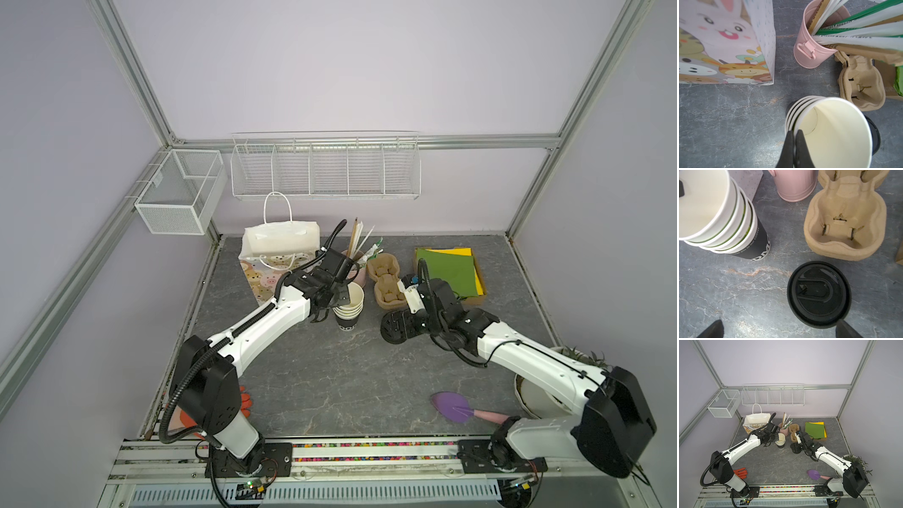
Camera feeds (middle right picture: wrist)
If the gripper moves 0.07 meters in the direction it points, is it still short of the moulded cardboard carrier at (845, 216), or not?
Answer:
yes
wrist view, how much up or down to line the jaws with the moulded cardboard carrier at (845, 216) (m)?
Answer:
up: 0.047
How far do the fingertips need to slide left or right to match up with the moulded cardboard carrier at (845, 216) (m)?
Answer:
right: 0.120
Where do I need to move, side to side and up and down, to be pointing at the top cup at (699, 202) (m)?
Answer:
left: 0.099, then up: 0.074
